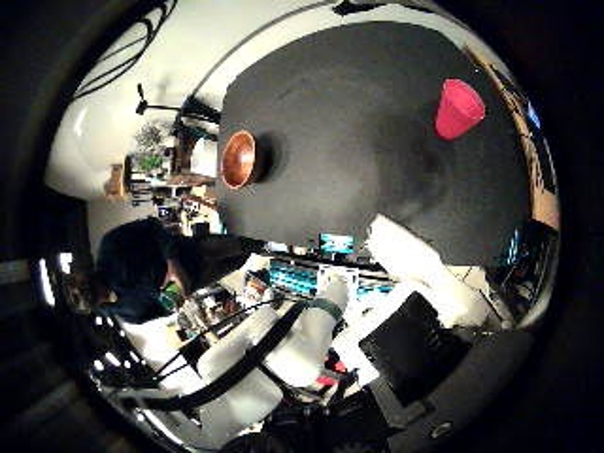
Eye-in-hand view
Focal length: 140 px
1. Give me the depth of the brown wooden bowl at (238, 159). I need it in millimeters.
477 millimeters
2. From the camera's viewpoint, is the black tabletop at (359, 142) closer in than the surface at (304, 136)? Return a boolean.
true
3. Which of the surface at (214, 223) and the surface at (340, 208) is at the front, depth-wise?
the surface at (340, 208)
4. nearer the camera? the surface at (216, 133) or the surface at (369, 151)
the surface at (369, 151)
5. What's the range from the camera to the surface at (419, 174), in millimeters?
246 millimeters
